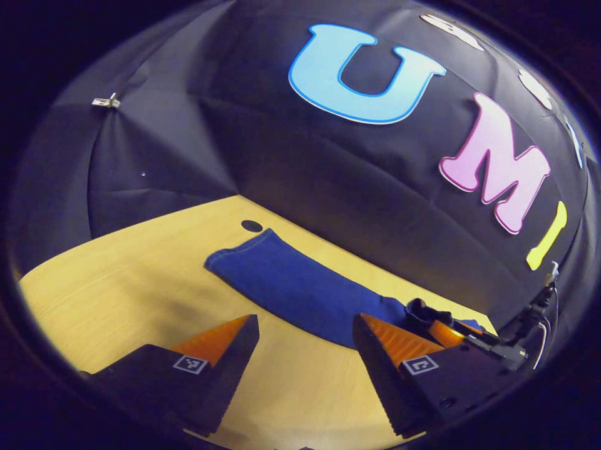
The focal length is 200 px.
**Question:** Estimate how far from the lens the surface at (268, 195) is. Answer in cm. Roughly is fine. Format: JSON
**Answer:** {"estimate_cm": 52}

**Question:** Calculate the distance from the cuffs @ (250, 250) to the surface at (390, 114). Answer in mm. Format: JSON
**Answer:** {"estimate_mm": 401}

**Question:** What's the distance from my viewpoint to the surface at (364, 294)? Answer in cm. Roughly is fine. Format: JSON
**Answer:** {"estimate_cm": 36}

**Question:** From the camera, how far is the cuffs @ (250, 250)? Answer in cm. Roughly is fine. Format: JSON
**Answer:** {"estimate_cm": 35}

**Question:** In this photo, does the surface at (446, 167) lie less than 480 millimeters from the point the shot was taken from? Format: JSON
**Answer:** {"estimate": true}

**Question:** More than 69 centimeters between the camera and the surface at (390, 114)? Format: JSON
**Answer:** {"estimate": false}

